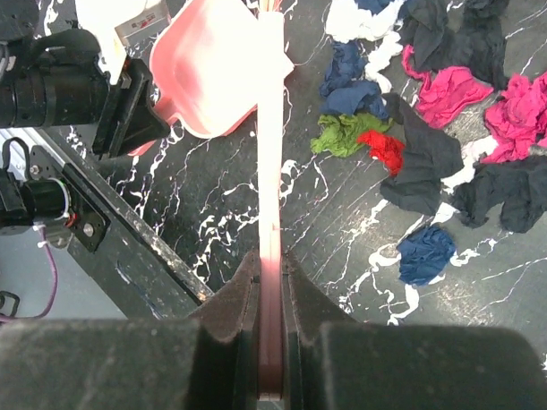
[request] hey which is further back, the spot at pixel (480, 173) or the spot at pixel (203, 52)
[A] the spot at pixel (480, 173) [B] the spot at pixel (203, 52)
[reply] B
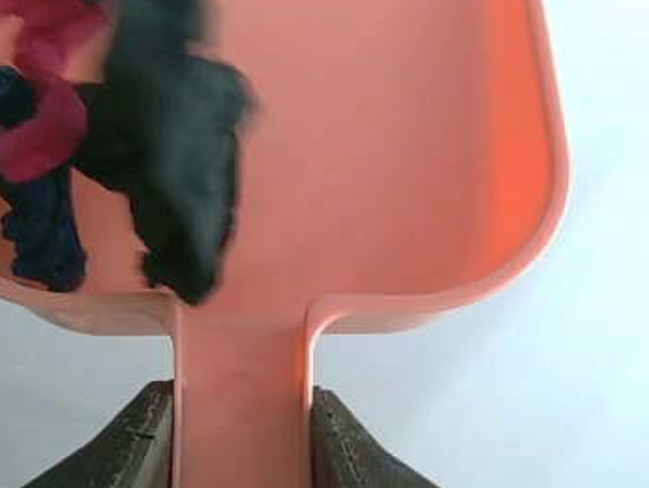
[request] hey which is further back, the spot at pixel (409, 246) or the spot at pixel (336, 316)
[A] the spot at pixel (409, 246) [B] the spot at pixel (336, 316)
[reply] A
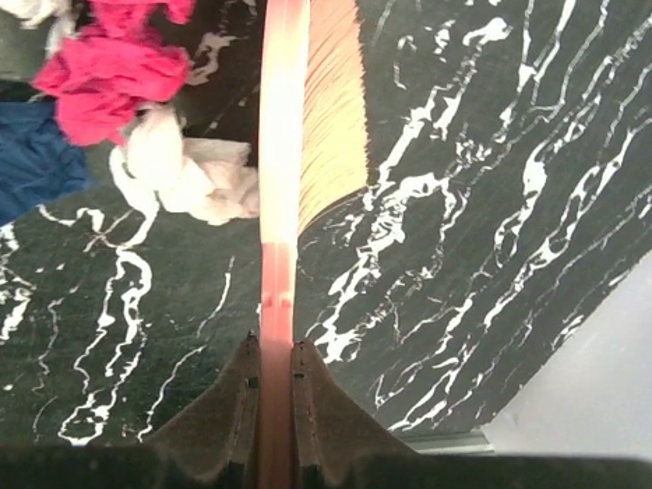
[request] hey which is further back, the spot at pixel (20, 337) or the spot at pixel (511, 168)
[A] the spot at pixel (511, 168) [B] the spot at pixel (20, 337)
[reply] A
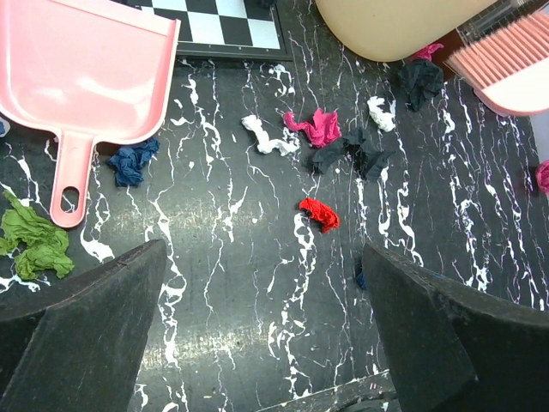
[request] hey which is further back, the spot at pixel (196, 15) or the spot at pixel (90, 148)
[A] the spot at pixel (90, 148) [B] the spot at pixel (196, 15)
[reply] B
